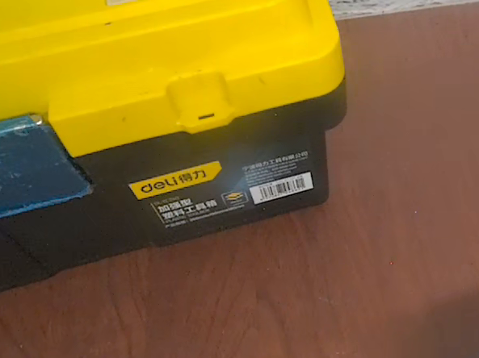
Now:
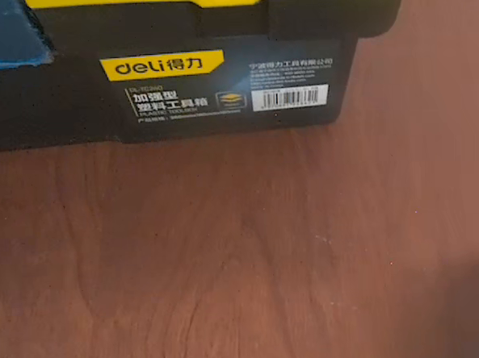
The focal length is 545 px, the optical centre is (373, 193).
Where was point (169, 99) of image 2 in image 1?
[186, 205]
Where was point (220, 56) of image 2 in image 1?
[217, 165]
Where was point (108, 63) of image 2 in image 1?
[135, 186]
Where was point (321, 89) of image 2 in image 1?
[306, 177]
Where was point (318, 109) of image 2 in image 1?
[308, 193]
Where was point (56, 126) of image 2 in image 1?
[104, 241]
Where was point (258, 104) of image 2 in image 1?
[257, 197]
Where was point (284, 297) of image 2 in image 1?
[297, 353]
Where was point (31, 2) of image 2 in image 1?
[72, 153]
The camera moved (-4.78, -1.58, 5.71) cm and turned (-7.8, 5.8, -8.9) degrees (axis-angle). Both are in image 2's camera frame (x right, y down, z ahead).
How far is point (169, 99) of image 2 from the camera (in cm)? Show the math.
Same point in image 1: (186, 205)
Lens distortion: small, but non-square pixels can throw off triangulation
Depth by eye ≈ 27.9 cm
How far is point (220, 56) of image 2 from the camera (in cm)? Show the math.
Same point in image 1: (217, 165)
Lens distortion: small, but non-square pixels can throw off triangulation
Depth by eye ≈ 25.3 cm
